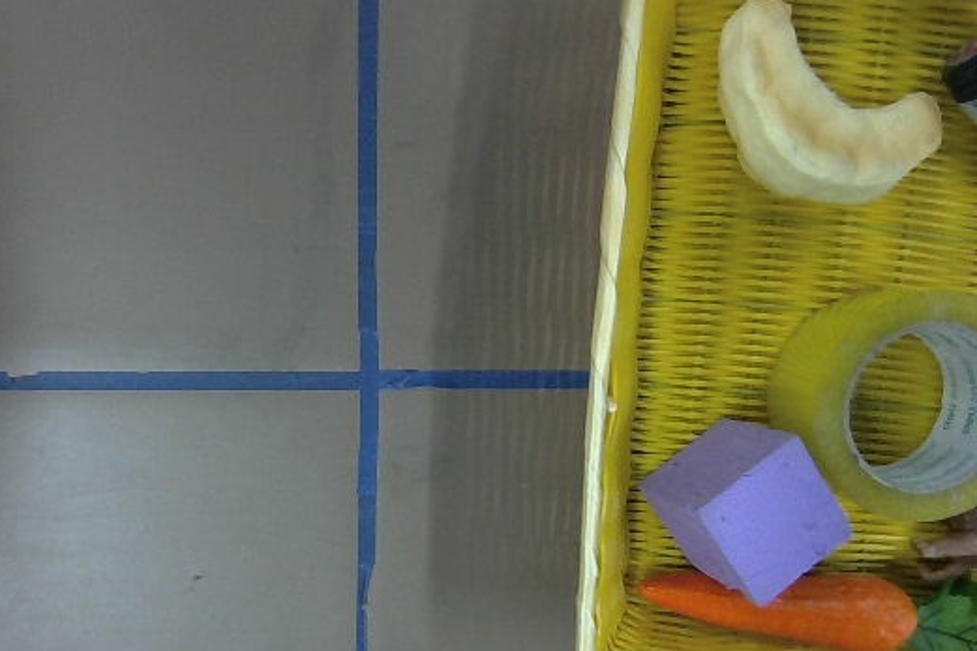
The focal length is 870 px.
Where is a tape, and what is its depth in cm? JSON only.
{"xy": [824, 359], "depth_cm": 41.5}
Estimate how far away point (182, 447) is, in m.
0.466
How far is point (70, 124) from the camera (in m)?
0.435
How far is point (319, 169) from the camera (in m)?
0.441
